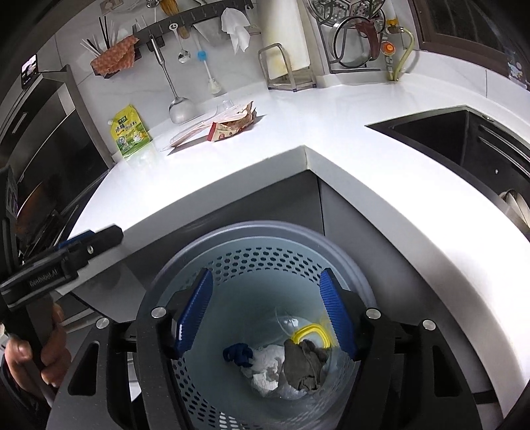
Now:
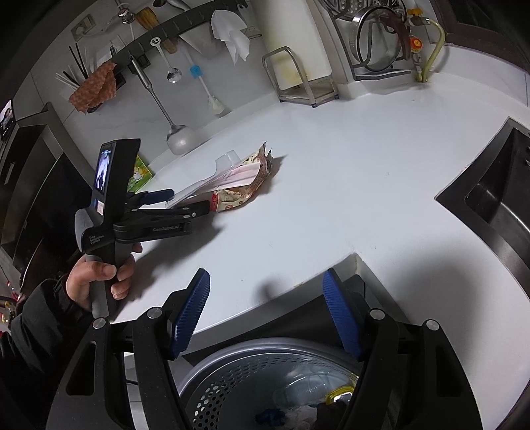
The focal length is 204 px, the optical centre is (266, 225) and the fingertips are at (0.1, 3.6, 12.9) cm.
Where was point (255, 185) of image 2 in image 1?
[242, 123]
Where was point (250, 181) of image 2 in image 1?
[239, 118]
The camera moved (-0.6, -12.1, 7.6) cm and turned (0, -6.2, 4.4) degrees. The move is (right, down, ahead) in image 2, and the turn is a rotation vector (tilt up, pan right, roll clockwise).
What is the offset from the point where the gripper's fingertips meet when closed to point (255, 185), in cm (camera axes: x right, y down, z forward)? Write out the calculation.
Same point in image 1: (242, 123)
Lens distortion: too large to triangulate
Depth ~ 24.0 cm
Right of the camera = (x - centre x) * depth / focal length = (255 - 266) * 24.0 / 204 = -1.3 cm
Down from the camera = (y - centre y) * depth / focal length = (185 - 225) * 24.0 / 204 = -4.7 cm
From the fingertips = (right, down, depth) - fingertips = (-1.3, -4.7, 24.0) - (0.1, 3.6, 12.9) = (-1.4, -8.3, 11.1) cm
Between the fingers? no
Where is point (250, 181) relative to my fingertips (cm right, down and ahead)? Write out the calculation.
Same point in image 1: (239, 118)
Lens distortion: too large to triangulate
Depth ~ 22.2 cm
Right of the camera = (x - centre x) * depth / focal length = (250 - 266) * 22.2 / 204 = -1.7 cm
Down from the camera = (y - centre y) * depth / focal length = (181 - 225) * 22.2 / 204 = -4.8 cm
From the fingertips = (right, down, depth) - fingertips = (-1.7, -4.8, 22.2) - (0.1, 3.6, 12.9) = (-1.8, -8.4, 9.3) cm
Between the fingers? no
